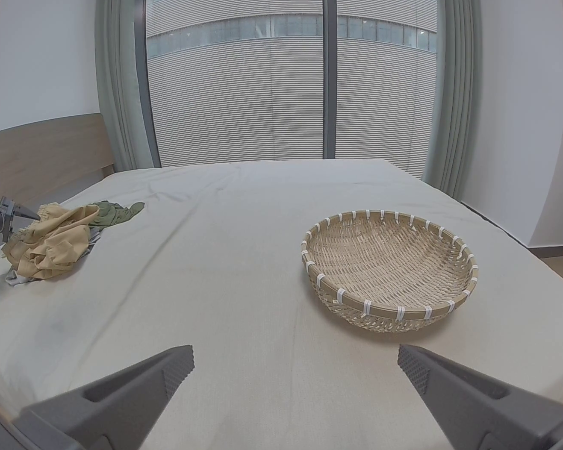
[INFO] 3D distance between the spot at pixel (407, 162) and the spot at pixel (361, 155): 403 mm
[INFO] the spot at pixel (166, 242) depth from viewpoint: 521 mm
[INFO] depth reading for the spot at pixel (465, 291): 201 mm
